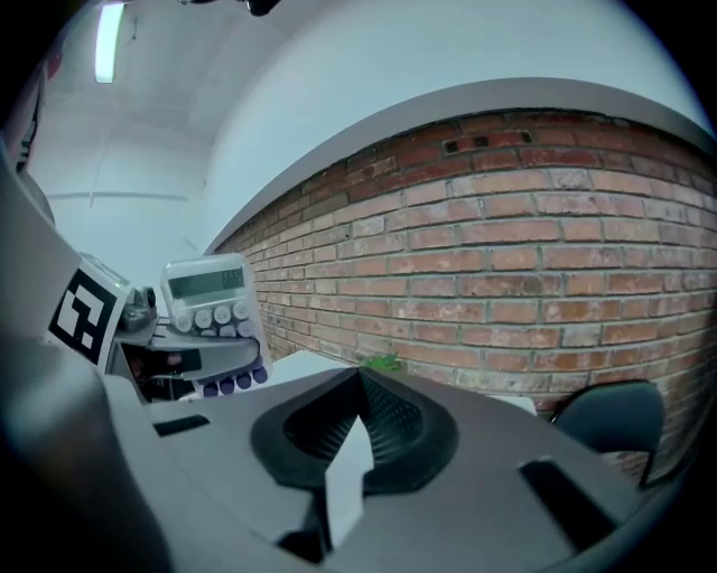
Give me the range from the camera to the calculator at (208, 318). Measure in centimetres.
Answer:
Approx. 12.7 cm
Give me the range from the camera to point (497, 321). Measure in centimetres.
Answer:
Approx. 30.8 cm
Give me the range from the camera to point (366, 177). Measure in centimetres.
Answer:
Approx. 46.0 cm
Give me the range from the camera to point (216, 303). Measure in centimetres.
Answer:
Approx. 13.4 cm
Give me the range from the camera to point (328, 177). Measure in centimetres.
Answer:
Approx. 54.2 cm
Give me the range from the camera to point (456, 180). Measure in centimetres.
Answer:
Approx. 33.0 cm
